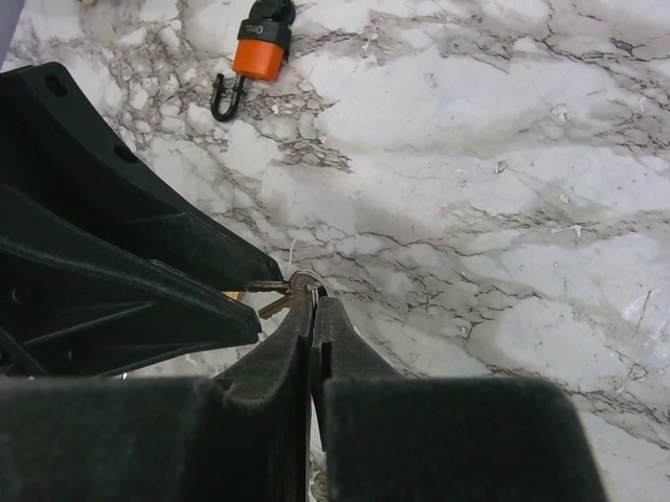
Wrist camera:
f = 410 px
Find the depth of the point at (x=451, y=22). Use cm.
28.0 centimetres

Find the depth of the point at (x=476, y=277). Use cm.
25.7 centimetres

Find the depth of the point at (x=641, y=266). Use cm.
22.1 centimetres

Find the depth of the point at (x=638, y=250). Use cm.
22.2 centimetres

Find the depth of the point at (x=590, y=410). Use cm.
22.4 centimetres

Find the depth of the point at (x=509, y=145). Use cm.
25.6 centimetres

